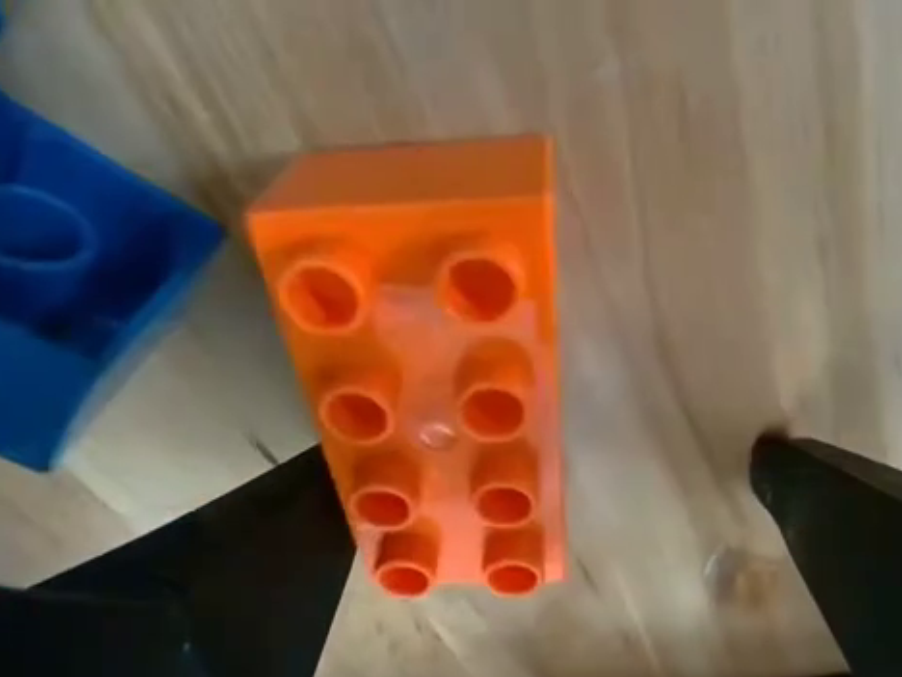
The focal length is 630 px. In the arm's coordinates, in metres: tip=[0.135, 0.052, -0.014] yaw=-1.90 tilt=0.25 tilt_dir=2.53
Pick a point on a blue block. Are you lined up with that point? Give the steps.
Blue block: at (8, 276)
Spot straight below the gripper: (577, 445)
Error right in the image ≈ -0.061 m
Error up in the image ≈ 0.047 m
Image right, in the arm's axes = (cos(yaw), sin(yaw)) = (cos(-1.90), sin(-1.90)) = (-0.323, -0.946)
Image up, in the arm's axes = (-sin(yaw), cos(yaw)) = (0.946, -0.323)
Move = error right · image right + error up · image up = -0.061 · (-0.323, -0.946) + 0.047 · (0.946, -0.323) = (0.064, 0.043) m
New position = tip + move = (0.135, 0.052) + (0.064, 0.043) = (0.199, 0.095) m
Length of the move = √(0.064² + 0.043²) = 0.077 m
Lined up (within 0.02 m)? 0.077 ≥ 0.02, so no
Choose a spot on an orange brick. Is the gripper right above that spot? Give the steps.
Orange brick: at (401, 232)
Spot straight below the gripper: (577, 445)
Error right in the image ≈ -0.021 m
Error up in the image ≈ 0.050 m
Image right, in the arm's axes = (cos(yaw), sin(yaw)) = (cos(-1.90), sin(-1.90)) = (-0.323, -0.946)
Image up, in the arm's axes = (-sin(yaw), cos(yaw)) = (0.946, -0.323)
Move = error right · image right + error up · image up = -0.021 · (-0.323, -0.946) + 0.050 · (0.946, -0.323) = (0.054, 0.004) m
New position = tip + move = (0.135, 0.052) + (0.054, 0.004) = (0.189, 0.056) m
Length of the move = √(0.054² + 0.004²) = 0.054 m
Lined up (within 0.02 m)? 0.054 ≥ 0.02, so no
